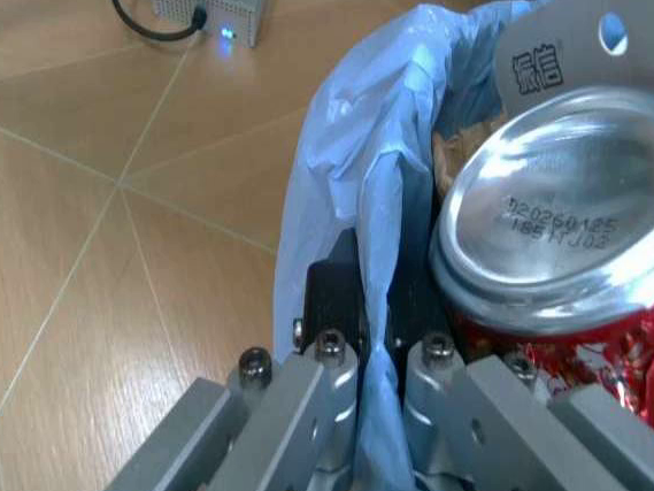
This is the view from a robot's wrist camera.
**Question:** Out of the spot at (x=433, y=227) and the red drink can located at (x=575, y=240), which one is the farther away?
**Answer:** The spot at (x=433, y=227)

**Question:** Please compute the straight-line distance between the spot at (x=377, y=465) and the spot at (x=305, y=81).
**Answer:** 48.4 cm

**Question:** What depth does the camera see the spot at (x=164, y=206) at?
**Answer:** 41.2 cm

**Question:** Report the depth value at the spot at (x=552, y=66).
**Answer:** 11.8 cm

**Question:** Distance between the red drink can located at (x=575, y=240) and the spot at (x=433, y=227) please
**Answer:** 3.9 cm

